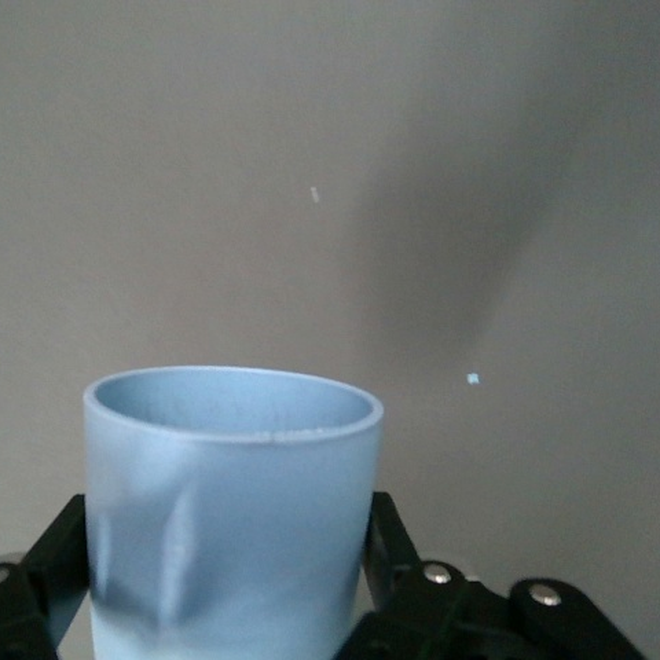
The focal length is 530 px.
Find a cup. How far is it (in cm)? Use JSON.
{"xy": [231, 473], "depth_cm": 10.5}
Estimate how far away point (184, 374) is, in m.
0.169
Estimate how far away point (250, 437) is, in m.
0.105
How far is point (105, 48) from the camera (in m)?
0.312
